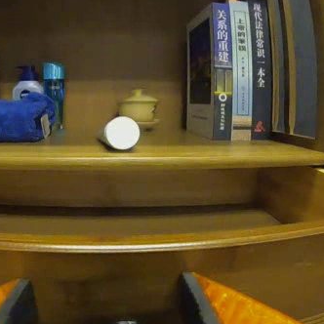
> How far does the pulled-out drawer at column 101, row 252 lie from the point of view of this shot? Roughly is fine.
That's 14 cm.
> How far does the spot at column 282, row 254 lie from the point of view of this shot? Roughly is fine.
That's 16 cm.
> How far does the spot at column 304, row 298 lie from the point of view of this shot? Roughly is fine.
That's 17 cm.
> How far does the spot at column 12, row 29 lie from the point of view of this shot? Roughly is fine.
That's 59 cm.
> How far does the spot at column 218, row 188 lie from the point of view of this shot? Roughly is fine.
That's 51 cm.
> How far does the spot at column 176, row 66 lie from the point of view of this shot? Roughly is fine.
That's 68 cm.
